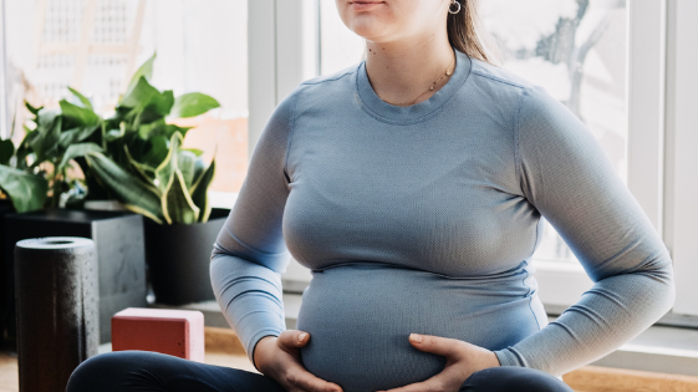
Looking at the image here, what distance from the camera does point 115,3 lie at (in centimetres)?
290

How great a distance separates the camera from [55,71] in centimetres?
300

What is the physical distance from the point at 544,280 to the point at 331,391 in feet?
3.98

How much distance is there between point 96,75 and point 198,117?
34 centimetres

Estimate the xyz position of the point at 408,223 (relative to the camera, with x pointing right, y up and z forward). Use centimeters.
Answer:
(7, -3, 130)

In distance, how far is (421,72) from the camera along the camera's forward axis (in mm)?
1407

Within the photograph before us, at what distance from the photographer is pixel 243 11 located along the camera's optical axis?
2.76 m

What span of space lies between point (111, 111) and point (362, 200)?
5.77ft

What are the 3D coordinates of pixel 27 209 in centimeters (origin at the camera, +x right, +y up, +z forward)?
(-78, -3, 255)

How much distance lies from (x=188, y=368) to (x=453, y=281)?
0.36 m

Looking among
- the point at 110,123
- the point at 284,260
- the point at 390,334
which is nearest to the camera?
the point at 390,334

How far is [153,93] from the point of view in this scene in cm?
261

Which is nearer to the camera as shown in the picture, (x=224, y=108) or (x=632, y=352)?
(x=632, y=352)

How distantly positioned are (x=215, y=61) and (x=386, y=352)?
168cm

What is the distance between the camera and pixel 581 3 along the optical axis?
234 centimetres

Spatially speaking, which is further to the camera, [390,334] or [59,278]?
[59,278]

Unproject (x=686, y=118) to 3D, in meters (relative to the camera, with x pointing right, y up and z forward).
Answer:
(0.73, 0.17, 2.21)

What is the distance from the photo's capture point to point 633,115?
226 centimetres

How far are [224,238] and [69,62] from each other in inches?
61.5

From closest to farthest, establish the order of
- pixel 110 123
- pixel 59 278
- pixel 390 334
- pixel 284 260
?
pixel 390 334 → pixel 284 260 → pixel 59 278 → pixel 110 123

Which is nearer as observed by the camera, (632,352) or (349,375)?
(349,375)

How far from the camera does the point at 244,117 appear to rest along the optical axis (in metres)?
2.79

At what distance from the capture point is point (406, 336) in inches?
50.5
